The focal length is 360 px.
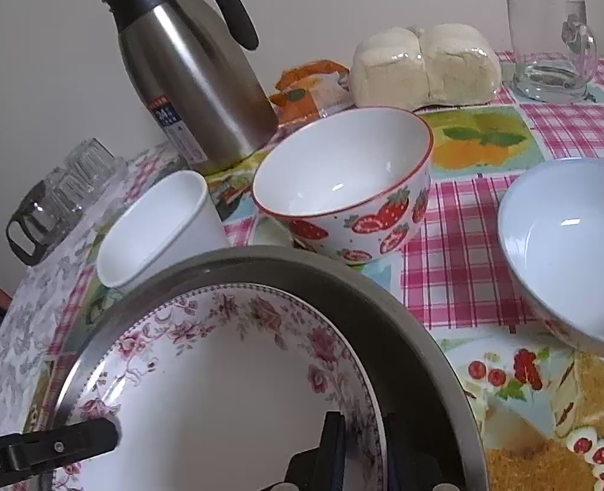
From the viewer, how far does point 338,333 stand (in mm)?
124

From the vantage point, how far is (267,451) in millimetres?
135

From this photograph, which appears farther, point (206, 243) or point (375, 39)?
point (375, 39)

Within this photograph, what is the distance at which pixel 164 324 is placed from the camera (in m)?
0.179

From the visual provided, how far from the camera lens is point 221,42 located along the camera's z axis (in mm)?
345

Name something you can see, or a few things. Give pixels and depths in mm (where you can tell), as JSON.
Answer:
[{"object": "glass mug", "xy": [549, 50]}, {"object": "round steel basin", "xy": [409, 337], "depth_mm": 120}, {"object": "pale blue bowl", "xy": [602, 261], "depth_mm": 145}, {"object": "white square bowl", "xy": [156, 226], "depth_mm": 320}, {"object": "strawberry-patterned bowl", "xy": [350, 179], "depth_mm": 272}, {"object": "steel thermos jug", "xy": [192, 67], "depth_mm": 338}]

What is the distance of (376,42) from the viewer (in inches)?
13.23

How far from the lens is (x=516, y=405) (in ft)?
0.438

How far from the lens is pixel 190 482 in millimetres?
142

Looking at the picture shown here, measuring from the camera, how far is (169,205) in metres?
0.317

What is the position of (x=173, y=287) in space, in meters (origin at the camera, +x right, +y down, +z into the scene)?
(-0.068, 0.019, 0.181)

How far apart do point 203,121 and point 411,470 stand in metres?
0.382

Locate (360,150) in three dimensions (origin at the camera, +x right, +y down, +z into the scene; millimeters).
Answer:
(41, -72, 260)

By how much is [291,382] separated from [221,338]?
0.154 ft

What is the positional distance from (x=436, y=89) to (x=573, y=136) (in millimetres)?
134

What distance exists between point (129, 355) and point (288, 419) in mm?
100

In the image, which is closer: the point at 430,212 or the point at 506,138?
the point at 430,212
